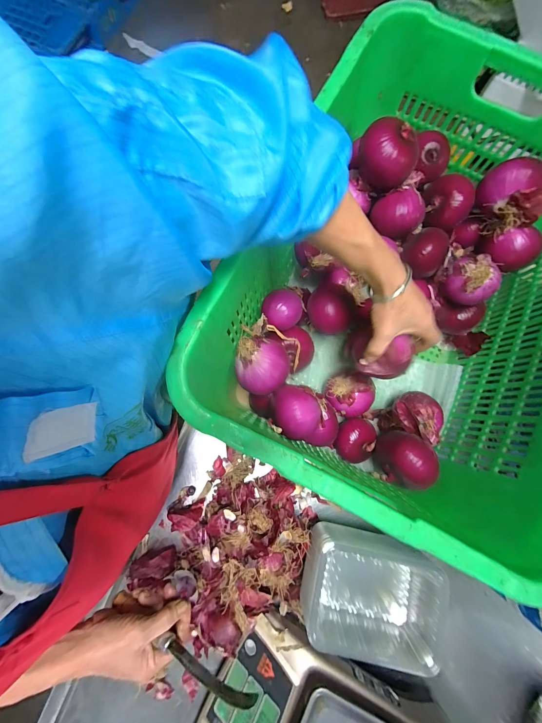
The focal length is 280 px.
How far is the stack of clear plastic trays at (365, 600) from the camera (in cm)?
40.4
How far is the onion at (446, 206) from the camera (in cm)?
46.6
